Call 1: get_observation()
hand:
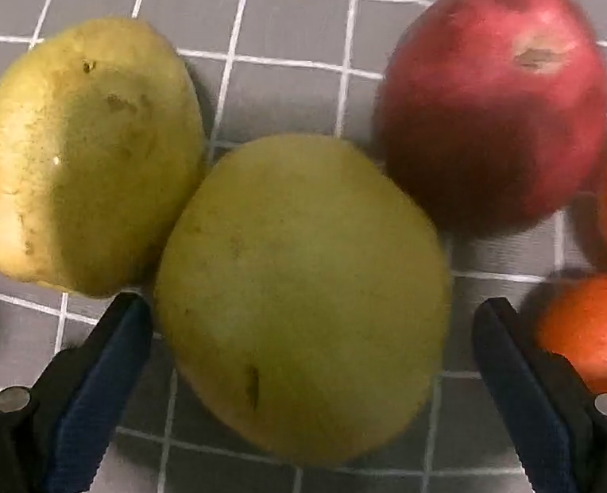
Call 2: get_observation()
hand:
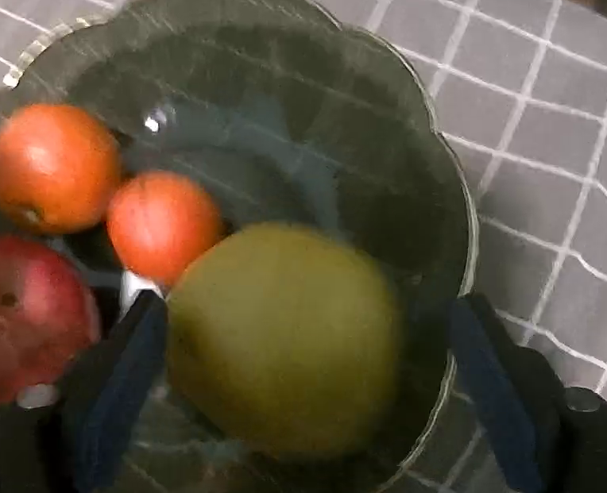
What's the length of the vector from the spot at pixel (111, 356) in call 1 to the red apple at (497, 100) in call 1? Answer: ~10.3 centimetres
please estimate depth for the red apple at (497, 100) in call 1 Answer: ~10.5 centimetres
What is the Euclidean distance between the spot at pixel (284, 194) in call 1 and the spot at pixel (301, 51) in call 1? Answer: ~8.6 centimetres
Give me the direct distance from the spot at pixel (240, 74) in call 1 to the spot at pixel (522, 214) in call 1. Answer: ~10.4 centimetres
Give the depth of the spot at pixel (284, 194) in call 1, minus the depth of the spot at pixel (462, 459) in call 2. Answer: -5.5 centimetres
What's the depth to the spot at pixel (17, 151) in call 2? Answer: ~18.3 centimetres
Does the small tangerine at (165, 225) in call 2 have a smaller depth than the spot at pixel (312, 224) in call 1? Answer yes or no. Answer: no
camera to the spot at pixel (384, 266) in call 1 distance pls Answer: ~9.4 centimetres
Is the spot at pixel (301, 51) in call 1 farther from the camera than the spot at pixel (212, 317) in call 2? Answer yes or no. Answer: yes
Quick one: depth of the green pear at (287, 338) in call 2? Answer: ~12.1 centimetres
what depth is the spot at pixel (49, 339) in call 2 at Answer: ~15.9 centimetres
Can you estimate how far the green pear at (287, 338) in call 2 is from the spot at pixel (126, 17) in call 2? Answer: ~18.6 centimetres
